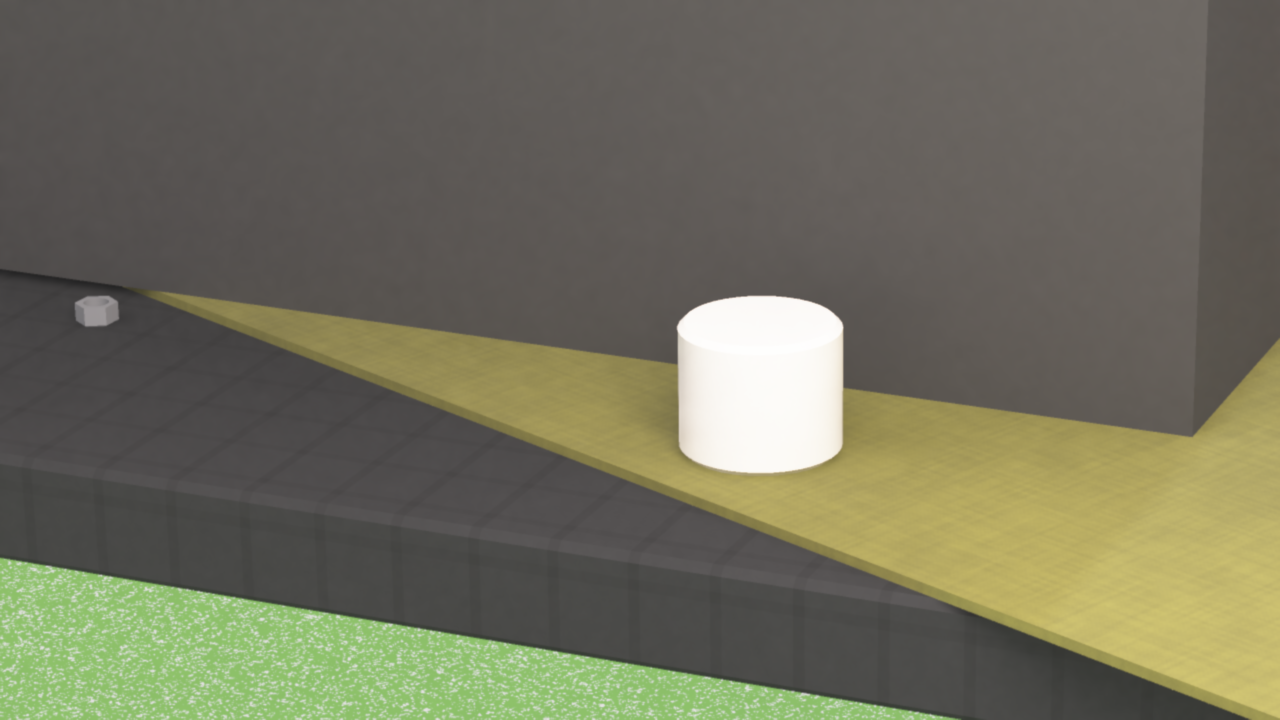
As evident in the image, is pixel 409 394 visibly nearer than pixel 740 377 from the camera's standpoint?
No

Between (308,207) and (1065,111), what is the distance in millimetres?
208

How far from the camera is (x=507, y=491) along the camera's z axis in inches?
34.11

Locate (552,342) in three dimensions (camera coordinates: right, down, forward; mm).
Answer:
(-22, -4, 951)

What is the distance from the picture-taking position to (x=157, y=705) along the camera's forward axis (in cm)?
296.0

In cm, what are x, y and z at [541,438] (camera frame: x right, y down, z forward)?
(-2.3, 1.9, 89.2)

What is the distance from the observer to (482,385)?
3.036 feet

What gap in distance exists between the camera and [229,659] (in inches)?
119.67

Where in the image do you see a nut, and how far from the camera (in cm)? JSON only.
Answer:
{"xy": [96, 311], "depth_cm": 97.7}

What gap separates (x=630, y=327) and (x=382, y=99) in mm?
85

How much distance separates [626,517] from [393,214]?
143 millimetres

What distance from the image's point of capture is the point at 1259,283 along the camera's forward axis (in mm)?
923

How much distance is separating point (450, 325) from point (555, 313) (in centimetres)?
3.1

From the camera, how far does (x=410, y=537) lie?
853 mm

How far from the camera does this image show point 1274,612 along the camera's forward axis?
0.789 meters

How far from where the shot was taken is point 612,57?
3.011ft

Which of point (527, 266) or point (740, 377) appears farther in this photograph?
point (527, 266)

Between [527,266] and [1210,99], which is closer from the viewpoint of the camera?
[1210,99]
